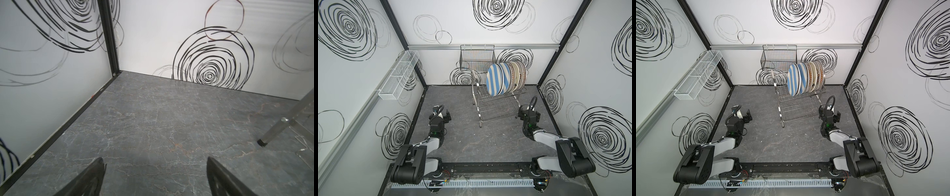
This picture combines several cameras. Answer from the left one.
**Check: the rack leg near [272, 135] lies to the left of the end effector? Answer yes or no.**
No.

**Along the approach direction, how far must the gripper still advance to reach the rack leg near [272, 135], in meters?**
Approx. 0.12 meters.

